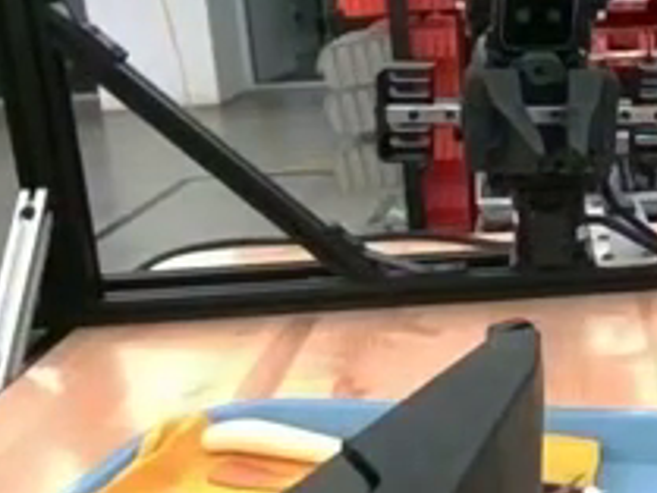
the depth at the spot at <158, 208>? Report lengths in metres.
4.593 metres

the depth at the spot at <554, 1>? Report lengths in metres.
0.573 metres

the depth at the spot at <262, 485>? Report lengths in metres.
0.527 metres

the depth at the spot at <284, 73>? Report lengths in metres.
6.025 metres

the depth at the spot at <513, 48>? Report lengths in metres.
0.595 metres

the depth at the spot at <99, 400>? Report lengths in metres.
0.690 metres

